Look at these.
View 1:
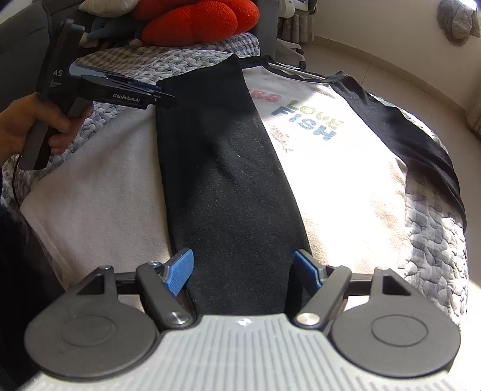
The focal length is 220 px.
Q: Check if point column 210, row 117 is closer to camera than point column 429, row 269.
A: No
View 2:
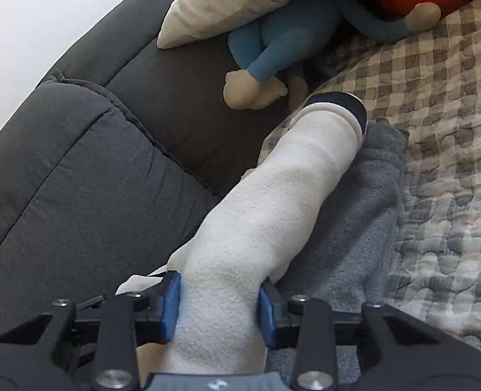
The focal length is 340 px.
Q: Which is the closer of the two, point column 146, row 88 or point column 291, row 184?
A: point column 291, row 184
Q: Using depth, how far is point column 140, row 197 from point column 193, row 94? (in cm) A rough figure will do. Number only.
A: 19
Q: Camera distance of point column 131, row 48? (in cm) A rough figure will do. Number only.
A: 54
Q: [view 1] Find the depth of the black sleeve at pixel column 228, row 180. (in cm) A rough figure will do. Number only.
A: 19
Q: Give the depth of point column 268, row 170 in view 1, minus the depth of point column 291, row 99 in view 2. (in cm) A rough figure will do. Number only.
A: -31
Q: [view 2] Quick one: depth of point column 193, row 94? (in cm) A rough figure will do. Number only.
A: 51
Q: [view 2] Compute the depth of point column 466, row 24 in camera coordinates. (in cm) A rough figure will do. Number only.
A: 26
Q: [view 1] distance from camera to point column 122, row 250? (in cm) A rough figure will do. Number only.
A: 16
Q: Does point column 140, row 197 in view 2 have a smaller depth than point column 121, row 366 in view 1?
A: No
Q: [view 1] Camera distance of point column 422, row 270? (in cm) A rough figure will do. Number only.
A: 15
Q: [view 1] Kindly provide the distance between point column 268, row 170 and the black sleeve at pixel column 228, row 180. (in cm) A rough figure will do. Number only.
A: 4
